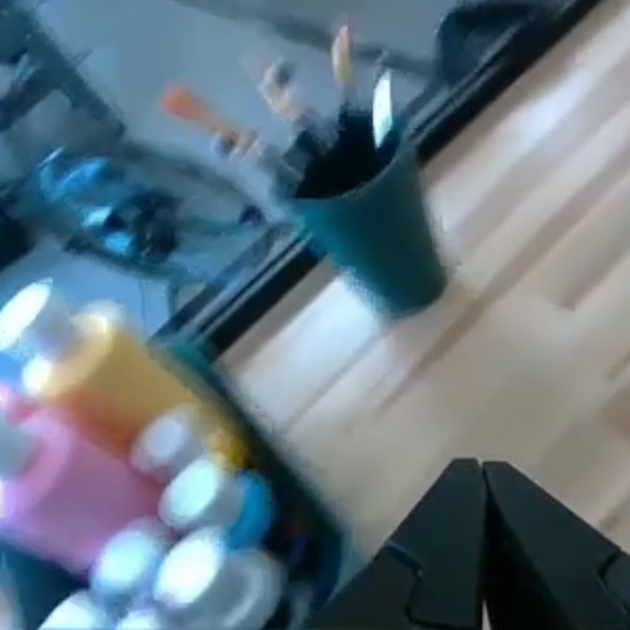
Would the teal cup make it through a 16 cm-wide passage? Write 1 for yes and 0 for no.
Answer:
1
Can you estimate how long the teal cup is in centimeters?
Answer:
10.0 cm
